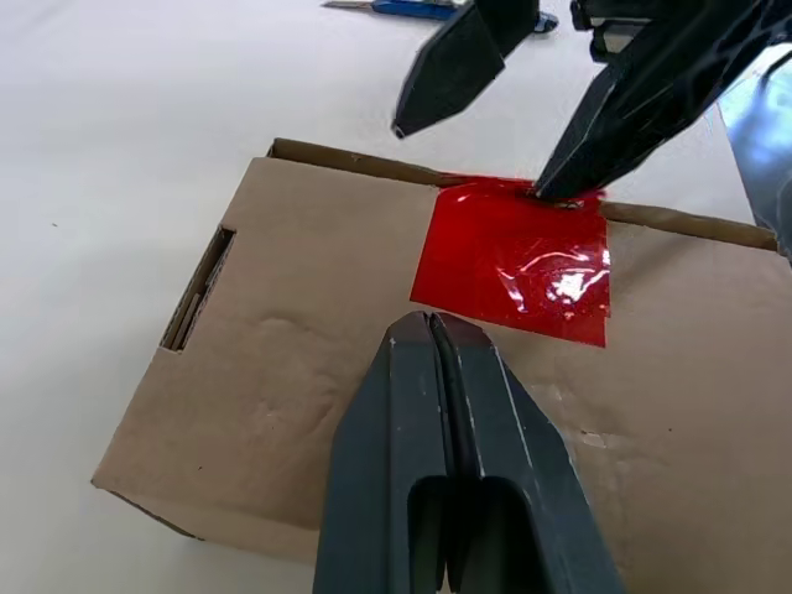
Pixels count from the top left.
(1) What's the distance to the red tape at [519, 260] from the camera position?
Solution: 11.5 cm
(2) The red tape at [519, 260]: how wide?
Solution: 4.4 cm
